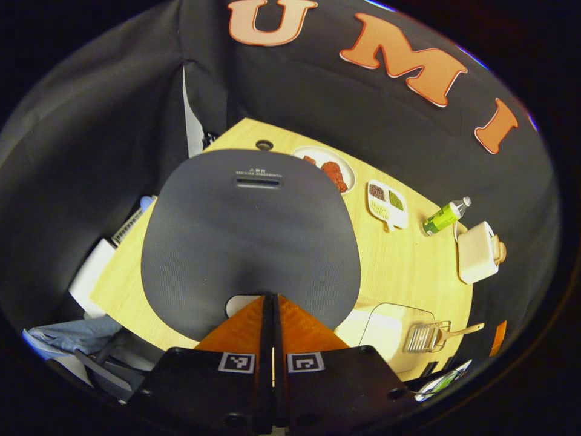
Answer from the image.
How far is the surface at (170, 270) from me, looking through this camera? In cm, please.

Somewhere near 12.9 centimeters.

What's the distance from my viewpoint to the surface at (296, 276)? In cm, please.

Estimated at 15.9 centimeters.

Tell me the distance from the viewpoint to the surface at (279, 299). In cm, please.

It's about 13.3 centimeters away.

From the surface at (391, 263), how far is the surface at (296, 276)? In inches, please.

I get 14.8 inches.

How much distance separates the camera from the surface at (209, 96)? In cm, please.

The depth is 69.8 centimeters.

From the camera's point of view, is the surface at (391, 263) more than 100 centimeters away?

No.

